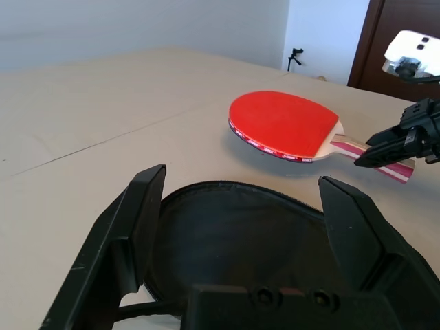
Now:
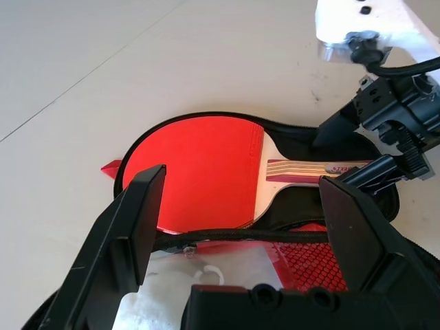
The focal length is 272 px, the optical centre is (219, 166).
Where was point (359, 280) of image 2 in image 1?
on the gripper
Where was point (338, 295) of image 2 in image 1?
on the gripper
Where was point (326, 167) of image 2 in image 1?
hidden
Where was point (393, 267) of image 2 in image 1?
on the gripper
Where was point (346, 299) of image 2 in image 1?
on the gripper
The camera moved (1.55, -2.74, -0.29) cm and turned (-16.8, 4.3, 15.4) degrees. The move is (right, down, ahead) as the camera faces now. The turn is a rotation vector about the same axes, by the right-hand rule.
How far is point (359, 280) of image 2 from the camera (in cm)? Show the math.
Match in image 1: it moves with the camera, so can't triangulate
Depth by eye ≈ 8.8 cm
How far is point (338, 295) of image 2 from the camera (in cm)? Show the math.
Match in image 1: it moves with the camera, so can't triangulate
Depth by eye ≈ 6.1 cm
